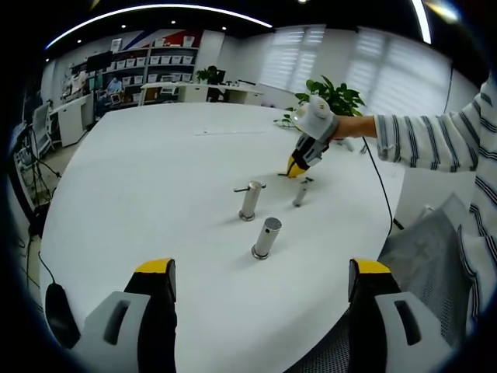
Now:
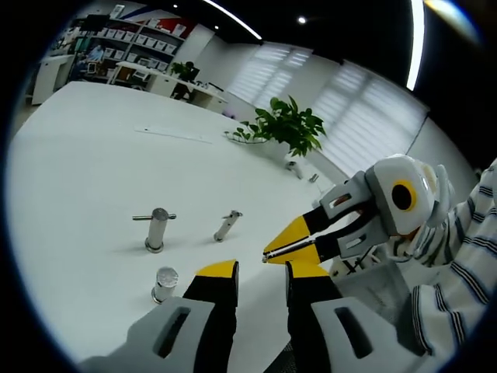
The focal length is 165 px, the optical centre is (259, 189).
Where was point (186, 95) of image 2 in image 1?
[220, 97]
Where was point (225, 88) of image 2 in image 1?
[256, 81]
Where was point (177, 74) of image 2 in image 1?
[205, 80]
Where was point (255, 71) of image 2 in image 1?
[278, 58]
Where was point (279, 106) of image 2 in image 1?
[315, 87]
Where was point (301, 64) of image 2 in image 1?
[320, 40]
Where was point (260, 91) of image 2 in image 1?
[291, 76]
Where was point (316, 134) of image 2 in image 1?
[356, 106]
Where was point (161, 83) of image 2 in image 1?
[193, 92]
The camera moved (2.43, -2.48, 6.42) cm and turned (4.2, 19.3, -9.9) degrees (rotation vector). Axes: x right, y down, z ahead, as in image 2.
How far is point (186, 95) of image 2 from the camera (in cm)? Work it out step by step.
Same point in image 1: (220, 97)
Lens distortion: too large to triangulate
Estimated depth ≈ 309.2 cm
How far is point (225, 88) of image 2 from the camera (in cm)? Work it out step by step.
Same point in image 1: (256, 81)
Lens distortion: too large to triangulate
Estimated depth ≈ 359.5 cm
